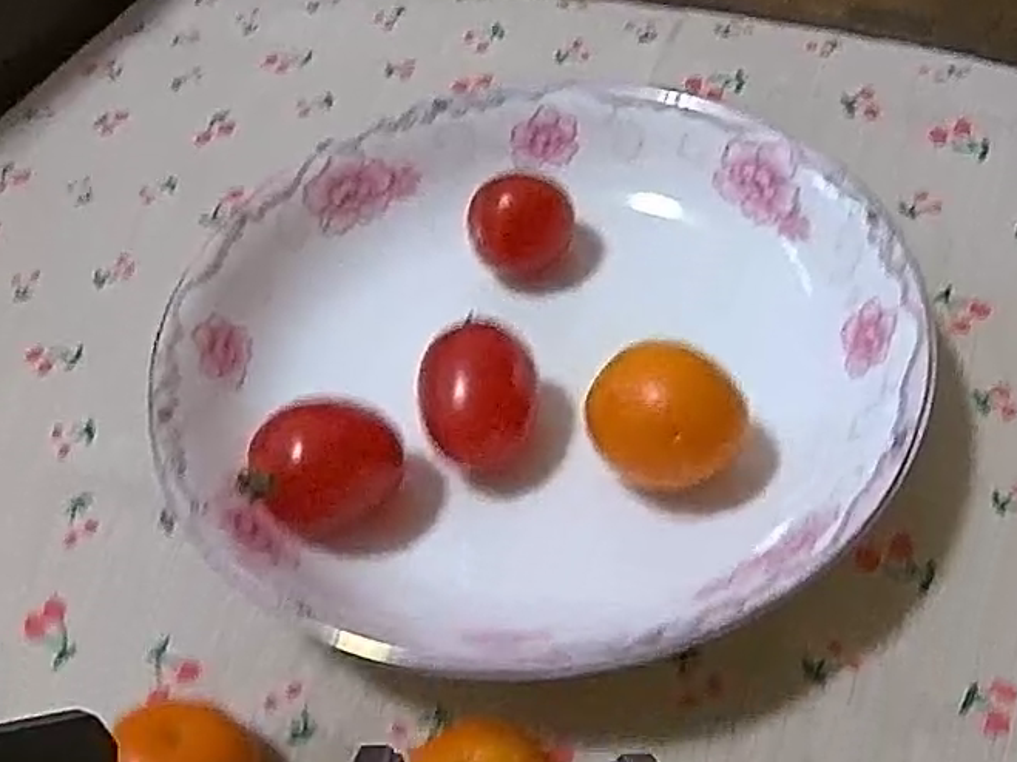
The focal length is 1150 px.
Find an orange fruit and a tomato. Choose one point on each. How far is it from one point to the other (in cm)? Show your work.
Orange fruit: at (668, 418), depth: about 24.3 cm
Tomato: at (326, 466), depth: about 24.7 cm
Gap across the image: about 7.4 cm
Depth gap = 24.7 - 24.3 = 0.4 cm
Total distance = sqrt(gap across the image^2 + depth gap^2) = sqrt(7.4^2 + 0.4^2) = 7.4 cm
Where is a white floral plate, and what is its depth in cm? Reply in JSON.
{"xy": [719, 236], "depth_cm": 30.1}
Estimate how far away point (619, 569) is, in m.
0.252
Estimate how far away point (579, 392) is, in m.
0.283
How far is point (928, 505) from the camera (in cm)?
25.7
